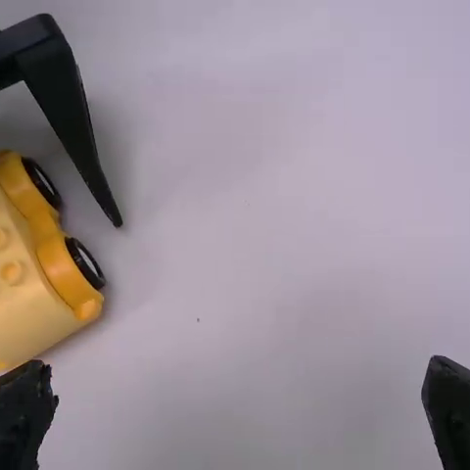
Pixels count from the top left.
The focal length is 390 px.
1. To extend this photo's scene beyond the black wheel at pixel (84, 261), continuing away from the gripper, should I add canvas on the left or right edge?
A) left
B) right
A
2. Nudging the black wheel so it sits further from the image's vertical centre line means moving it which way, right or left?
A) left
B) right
A
